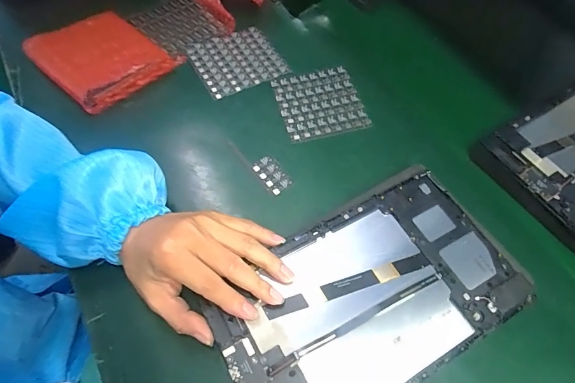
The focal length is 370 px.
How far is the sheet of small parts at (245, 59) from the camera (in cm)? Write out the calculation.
Edges: (198, 75), (273, 47)
Real size ≈ 10.1 cm
Apparent size = √((273 - 198)² + (75 - 47)²) = 80 px
Depth = focal length × real size / apparent size = 370 × 10.1 / 80 = 46.7 cm
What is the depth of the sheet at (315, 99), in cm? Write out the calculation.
Edges: (279, 111), (358, 93)
Real size ≈ 9.6 cm
Apparent size = √((358 - 279)² + (111 - 93)²) = 81 px
Depth = focal length × real size / apparent size = 370 × 9.6 / 81 = 43.9 cm
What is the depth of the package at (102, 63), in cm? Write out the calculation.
Edges: (22, 43), (183, 61)
Real size ≈ 19.5 cm
Apparent size = √((183 - 22)² + (61 - 43)²) = 162 px
Depth = focal length × real size / apparent size = 370 × 19.5 / 162 = 44.5 cm
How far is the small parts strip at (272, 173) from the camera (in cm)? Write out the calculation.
Edges: (259, 159), (284, 190)
Real size ≈ 4.1 cm
Apparent size = √((284 - 259)² + (190 - 159)²) = 40 px
Depth = focal length × real size / apparent size = 370 × 4.1 / 40 = 37.9 cm
